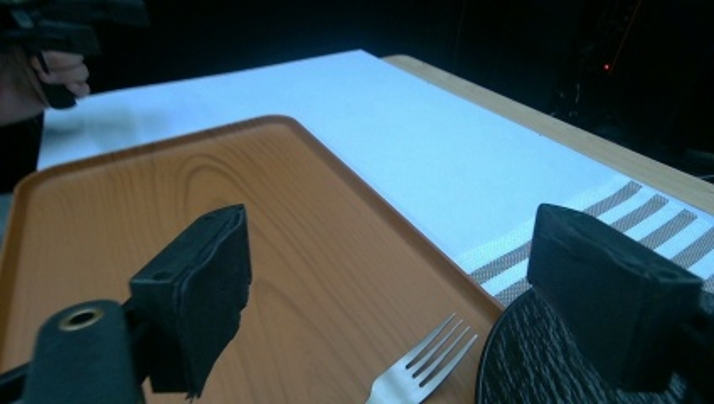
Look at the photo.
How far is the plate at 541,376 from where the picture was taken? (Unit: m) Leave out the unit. 0.181
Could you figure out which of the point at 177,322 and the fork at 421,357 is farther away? fork at 421,357
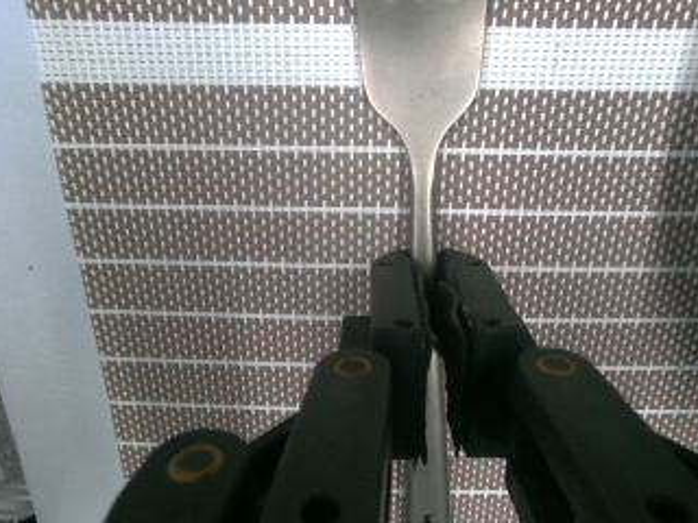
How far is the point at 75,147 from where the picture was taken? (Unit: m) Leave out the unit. 0.104
